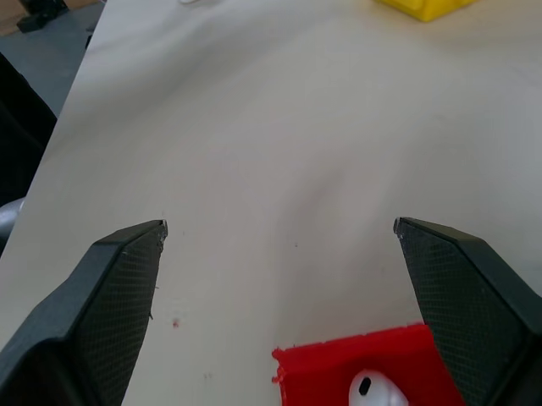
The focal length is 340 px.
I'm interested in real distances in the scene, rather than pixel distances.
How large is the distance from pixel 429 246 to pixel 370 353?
59mm

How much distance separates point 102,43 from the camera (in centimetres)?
41.7

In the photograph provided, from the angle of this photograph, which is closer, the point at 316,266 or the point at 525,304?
the point at 525,304

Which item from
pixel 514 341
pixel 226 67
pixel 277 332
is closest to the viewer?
pixel 514 341

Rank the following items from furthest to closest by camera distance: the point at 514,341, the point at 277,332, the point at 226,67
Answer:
the point at 226,67
the point at 277,332
the point at 514,341

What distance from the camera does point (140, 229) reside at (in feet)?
0.285

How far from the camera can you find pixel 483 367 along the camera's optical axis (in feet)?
0.211

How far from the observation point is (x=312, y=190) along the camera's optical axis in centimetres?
19.8

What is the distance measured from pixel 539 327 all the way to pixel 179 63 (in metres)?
0.353

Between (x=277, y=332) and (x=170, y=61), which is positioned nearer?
(x=277, y=332)

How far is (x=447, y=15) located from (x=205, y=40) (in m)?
0.238

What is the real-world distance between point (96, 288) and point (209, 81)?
276 mm

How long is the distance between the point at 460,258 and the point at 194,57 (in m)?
0.333

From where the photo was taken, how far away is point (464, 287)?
2.75 inches

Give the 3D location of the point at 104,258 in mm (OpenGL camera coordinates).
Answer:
(-34, -11, -70)

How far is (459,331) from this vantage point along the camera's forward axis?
0.071m

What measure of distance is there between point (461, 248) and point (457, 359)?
24 mm

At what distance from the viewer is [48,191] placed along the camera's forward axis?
0.856 ft

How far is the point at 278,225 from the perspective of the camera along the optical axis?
7.37 inches

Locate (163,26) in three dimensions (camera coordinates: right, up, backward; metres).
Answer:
(-0.127, 0.217, -0.406)

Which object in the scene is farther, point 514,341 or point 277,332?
point 277,332

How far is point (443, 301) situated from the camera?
78 millimetres

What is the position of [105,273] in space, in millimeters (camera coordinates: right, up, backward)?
(-32, -14, -66)
